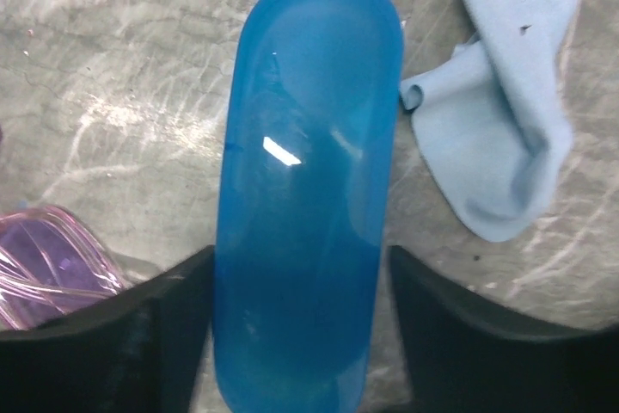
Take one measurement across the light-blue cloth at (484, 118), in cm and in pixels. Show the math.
Physical size ≈ 5.8 cm
Edge pixels: (412, 117), (567, 121)
Apparent size = √((567 - 412)² + (121 - 117)²) = 155 px
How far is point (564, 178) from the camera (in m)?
0.17
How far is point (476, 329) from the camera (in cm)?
6.5
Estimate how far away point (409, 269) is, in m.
0.11
